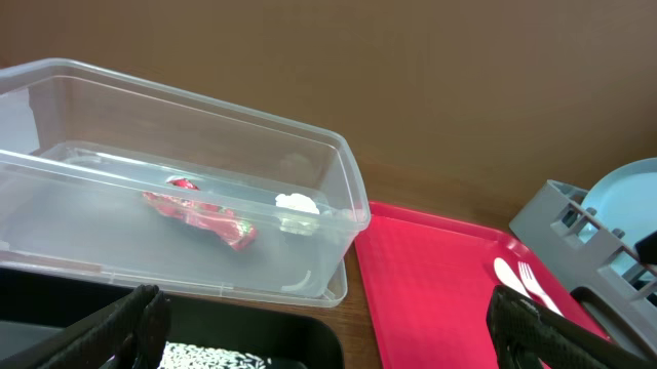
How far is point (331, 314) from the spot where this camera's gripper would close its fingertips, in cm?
22.7

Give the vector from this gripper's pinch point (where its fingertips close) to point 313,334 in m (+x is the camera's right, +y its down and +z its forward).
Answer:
(-0.011, 0.076, 0.149)

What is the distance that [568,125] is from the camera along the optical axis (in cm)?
64.5

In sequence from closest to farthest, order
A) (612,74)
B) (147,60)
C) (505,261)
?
1. (505,261)
2. (147,60)
3. (612,74)

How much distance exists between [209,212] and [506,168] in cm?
63.9

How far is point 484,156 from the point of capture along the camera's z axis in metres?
0.66

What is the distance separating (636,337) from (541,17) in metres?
0.48

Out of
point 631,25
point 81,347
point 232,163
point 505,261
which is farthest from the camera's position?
point 631,25

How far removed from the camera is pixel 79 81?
337 mm

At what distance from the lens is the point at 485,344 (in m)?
0.33

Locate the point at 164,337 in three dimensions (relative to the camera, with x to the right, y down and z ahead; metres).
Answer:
(-0.047, 0.044, 0.095)

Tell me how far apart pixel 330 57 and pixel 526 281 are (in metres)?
0.44

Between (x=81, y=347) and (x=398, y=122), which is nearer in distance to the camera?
(x=81, y=347)

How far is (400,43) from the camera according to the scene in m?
0.54

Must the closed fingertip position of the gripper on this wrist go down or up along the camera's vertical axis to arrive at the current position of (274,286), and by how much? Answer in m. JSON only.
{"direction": "down", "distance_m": 0.055}

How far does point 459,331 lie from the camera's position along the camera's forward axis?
13.25 inches

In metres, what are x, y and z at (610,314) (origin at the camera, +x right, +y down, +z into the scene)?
(0.344, 0.158, 0.403)

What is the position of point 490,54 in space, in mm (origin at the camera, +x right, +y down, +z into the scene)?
(273, -223, 561)

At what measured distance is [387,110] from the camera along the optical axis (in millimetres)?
596

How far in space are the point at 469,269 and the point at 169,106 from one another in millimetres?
415

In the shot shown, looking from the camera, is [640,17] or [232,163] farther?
[640,17]

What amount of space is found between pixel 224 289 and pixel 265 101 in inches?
14.54

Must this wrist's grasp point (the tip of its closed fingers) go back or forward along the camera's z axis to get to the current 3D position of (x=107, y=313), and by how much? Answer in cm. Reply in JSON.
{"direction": "back", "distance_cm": 2.1}

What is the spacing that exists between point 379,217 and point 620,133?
1.887 ft

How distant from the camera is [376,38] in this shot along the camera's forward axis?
532 millimetres

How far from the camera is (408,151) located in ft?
2.11

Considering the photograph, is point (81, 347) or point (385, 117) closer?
point (81, 347)
